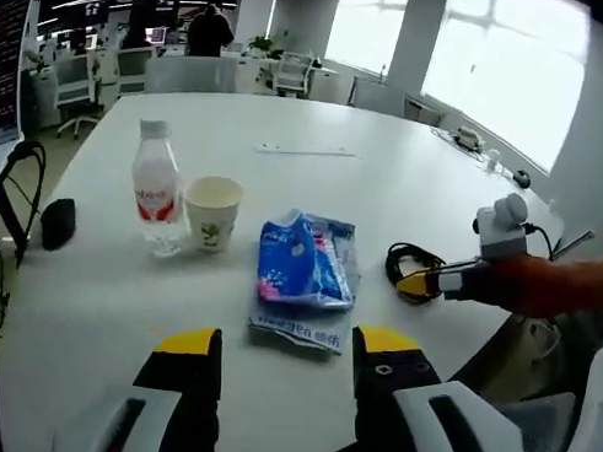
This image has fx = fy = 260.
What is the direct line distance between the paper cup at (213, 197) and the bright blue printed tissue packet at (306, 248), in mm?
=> approx. 132 millimeters
